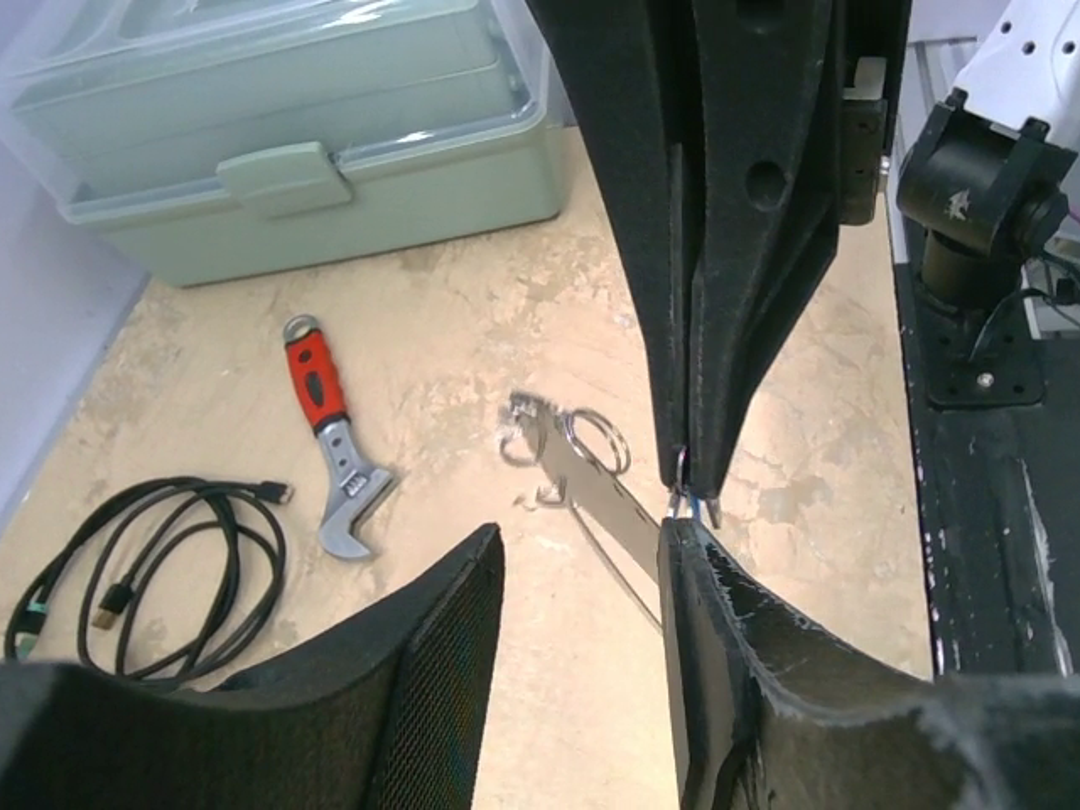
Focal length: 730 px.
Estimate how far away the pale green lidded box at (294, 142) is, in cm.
56.5
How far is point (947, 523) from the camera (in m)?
0.437
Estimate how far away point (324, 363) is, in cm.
59.3
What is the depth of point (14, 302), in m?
0.626
